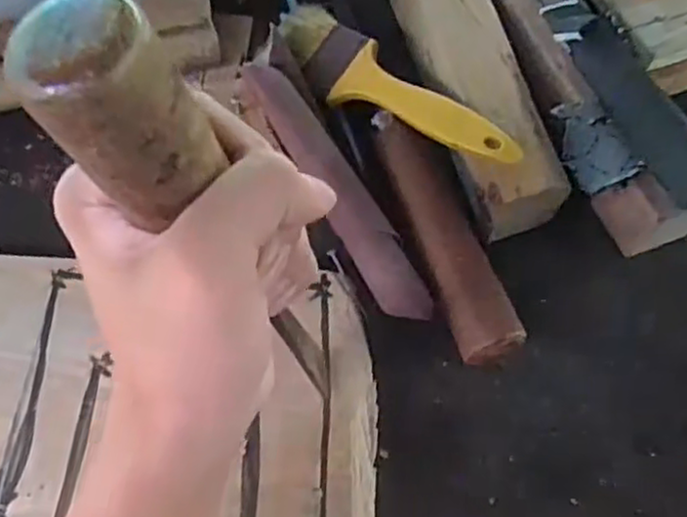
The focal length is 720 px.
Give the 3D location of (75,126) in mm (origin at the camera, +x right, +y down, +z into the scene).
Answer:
(-56, -28, 151)

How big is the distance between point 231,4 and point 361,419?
281 mm

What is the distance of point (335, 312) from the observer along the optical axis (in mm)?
361

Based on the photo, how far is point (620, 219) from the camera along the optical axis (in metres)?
0.393

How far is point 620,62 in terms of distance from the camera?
38.6 centimetres

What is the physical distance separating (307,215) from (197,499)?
0.322 ft

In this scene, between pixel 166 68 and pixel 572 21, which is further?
pixel 572 21

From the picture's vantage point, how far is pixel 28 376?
13.41 inches

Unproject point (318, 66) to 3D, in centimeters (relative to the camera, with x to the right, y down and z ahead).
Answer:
(-1.5, -11.2, 42.4)

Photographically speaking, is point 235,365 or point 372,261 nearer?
point 235,365

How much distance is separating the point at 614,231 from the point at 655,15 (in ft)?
0.445

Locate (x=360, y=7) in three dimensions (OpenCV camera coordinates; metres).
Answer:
(0.011, -0.164, 0.474)

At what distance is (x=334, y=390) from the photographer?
34.4 centimetres

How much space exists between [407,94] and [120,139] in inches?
10.16

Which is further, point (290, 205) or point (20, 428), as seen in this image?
point (20, 428)

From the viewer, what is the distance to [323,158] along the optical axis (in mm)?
388

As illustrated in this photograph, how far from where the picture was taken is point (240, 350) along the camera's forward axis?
7.61 inches

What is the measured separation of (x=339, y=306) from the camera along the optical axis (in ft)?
1.193

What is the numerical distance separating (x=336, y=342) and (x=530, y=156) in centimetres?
13.6

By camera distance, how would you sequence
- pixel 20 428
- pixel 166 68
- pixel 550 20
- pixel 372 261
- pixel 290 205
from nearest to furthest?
pixel 166 68
pixel 290 205
pixel 20 428
pixel 372 261
pixel 550 20

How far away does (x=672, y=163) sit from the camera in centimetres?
36.9

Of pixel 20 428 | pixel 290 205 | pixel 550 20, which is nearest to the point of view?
pixel 290 205

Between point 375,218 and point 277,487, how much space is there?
14.1 cm
